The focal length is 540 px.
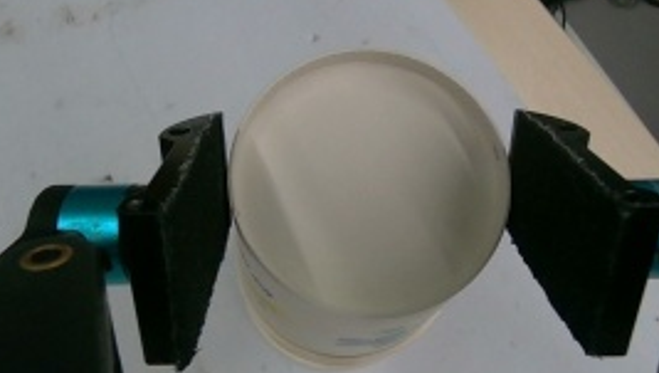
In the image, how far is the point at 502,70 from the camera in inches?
14.45

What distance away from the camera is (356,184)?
111 mm

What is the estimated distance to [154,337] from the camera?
83 mm

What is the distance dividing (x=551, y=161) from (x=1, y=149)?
0.32 metres

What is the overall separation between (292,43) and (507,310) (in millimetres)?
208

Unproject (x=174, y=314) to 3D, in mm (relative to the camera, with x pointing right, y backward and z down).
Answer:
(-23, -81, 19)

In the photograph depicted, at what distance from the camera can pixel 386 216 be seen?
109 millimetres

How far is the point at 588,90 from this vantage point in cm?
36.7

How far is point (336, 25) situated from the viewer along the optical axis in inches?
13.94

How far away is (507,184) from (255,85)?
0.823ft

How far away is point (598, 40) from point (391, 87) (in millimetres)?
1206

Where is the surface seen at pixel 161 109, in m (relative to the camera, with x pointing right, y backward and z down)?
(-0.103, -0.328, -0.047)

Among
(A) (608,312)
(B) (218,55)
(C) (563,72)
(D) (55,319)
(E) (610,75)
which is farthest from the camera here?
(E) (610,75)

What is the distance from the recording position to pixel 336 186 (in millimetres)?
111

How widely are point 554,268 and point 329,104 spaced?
0.06 metres

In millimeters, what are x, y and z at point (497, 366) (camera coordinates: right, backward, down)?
(89, -286, 96)

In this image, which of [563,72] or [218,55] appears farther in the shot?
[563,72]

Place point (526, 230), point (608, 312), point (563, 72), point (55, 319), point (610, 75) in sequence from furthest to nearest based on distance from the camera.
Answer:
point (610, 75) > point (563, 72) > point (526, 230) > point (608, 312) > point (55, 319)

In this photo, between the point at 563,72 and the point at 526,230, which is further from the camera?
the point at 563,72

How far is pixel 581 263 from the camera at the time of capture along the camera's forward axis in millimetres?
88

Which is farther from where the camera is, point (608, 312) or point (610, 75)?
point (610, 75)

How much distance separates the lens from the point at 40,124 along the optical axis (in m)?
0.32
